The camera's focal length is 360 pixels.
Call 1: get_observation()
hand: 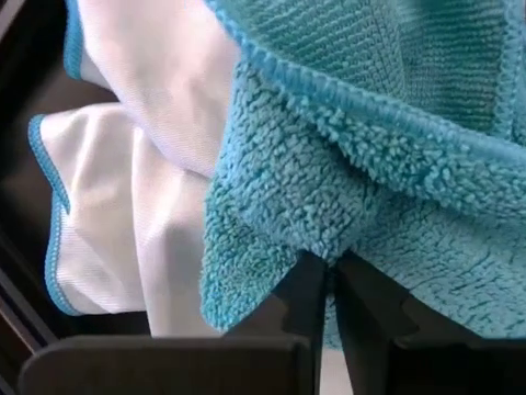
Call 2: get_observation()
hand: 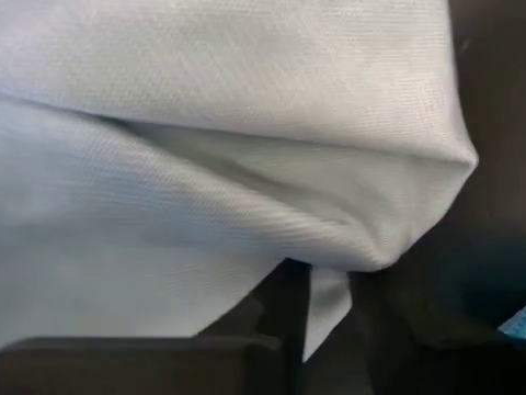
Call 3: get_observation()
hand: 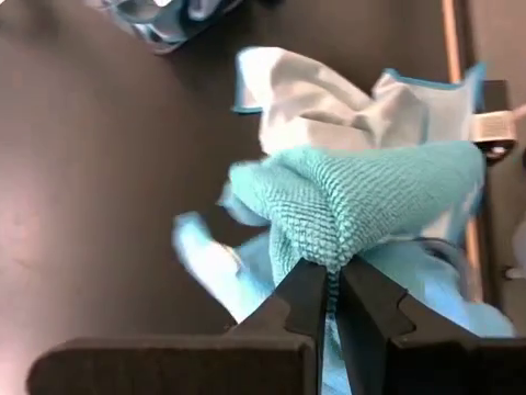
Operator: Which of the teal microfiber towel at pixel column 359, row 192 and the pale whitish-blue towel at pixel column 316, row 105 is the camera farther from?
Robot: the pale whitish-blue towel
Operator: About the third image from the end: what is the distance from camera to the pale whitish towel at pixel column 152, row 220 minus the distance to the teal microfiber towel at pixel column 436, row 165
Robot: about 66 mm
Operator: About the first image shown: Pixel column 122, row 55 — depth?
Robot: about 130 mm
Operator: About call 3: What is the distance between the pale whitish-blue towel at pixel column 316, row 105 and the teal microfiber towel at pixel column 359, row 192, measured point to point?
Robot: about 293 mm
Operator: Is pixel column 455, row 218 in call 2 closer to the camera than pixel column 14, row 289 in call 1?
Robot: yes
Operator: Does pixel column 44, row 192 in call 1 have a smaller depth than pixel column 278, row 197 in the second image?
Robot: no
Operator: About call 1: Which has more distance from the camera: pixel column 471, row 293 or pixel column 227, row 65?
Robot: pixel column 227, row 65
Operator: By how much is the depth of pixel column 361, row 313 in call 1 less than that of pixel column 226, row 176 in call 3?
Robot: 336 mm
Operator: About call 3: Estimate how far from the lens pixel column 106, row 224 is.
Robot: about 436 mm
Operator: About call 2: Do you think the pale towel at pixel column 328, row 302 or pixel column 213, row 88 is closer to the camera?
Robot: pixel column 213, row 88
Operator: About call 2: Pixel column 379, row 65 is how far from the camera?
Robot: about 81 mm
